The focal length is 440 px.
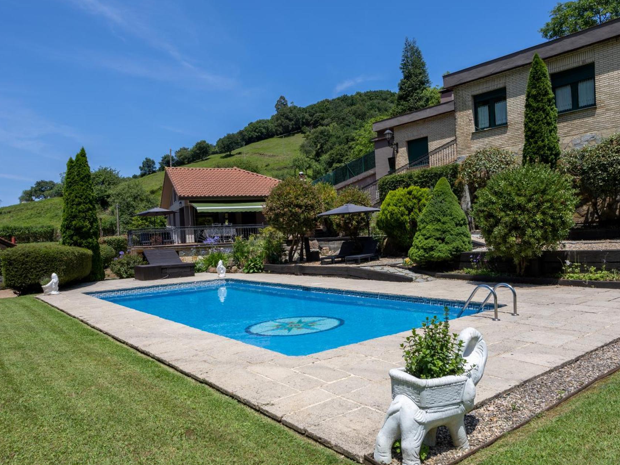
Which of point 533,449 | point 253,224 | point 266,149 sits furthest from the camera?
point 266,149

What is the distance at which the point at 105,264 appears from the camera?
19.5 metres

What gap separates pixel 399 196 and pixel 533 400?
12.6m

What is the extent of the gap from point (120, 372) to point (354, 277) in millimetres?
10147

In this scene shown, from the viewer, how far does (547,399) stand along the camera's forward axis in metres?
3.59

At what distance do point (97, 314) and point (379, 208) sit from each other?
38.0 feet

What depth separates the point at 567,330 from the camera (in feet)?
19.2

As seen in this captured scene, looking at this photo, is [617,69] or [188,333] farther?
[617,69]

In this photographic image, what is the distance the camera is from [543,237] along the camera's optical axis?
9.75 m

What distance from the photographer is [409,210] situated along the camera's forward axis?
1562 cm

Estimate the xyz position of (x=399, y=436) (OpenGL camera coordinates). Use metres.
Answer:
(0.56, -1.27, -2.70)

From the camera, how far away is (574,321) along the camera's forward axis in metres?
6.35

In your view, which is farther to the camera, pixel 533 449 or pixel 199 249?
pixel 199 249

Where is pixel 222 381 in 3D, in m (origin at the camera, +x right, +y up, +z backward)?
(-0.85, -1.46, -4.32)

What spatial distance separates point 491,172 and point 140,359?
14883 millimetres

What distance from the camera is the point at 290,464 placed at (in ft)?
8.95

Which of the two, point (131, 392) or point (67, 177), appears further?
point (67, 177)

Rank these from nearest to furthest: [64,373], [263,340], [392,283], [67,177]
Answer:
[64,373]
[263,340]
[392,283]
[67,177]

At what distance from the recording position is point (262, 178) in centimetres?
3299

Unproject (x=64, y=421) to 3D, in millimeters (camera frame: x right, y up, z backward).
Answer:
(-1926, -1487, -3524)

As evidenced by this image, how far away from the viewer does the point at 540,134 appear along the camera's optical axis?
1467cm

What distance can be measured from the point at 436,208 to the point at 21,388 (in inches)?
433

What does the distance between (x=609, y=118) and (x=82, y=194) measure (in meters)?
18.4
